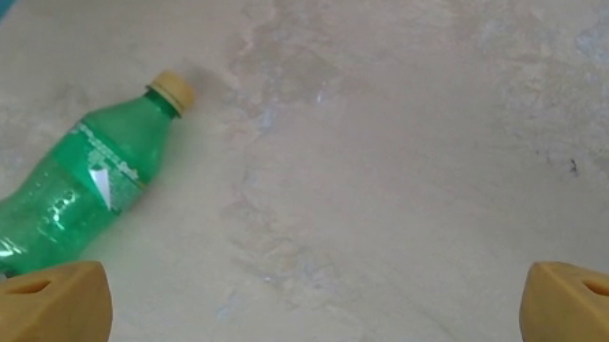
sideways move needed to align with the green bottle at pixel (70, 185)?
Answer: 15 centimetres left.
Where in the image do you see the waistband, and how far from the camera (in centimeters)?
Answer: Waistband not visible.
